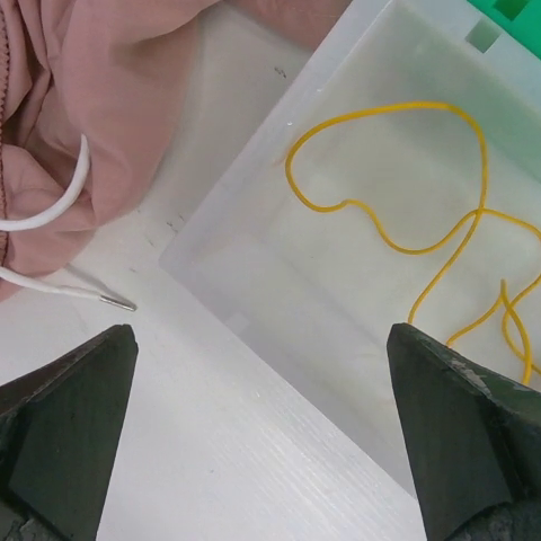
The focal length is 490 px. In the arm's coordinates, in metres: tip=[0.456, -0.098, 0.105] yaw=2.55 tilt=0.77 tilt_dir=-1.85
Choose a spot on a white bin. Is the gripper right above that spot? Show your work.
White bin: at (293, 273)
Going straight down, the gripper lands at: (316, 282)
Gap right in the picture ≈ -0.011 m
Gap up in the picture ≈ 0.004 m
Picture right, in the arm's axes = (cos(yaw), sin(yaw)) = (cos(2.55), sin(2.55)) = (-0.830, 0.558)
Picture up, in the arm's axes = (-sin(yaw), cos(yaw)) = (-0.558, -0.830)
Move = gap right × picture right + gap up × picture up = -0.011 × (-0.830, 0.558) + 0.004 × (-0.558, -0.830) = (0.007, -0.009) m
Target = tip + move = (0.456, -0.098) + (0.007, -0.009) = (0.463, -0.107) m
Distance to move = √(0.007² + (-0.009)²) = 0.011 m
Lined up (within 0.02 m)? 0.011 < 0.02, so yes
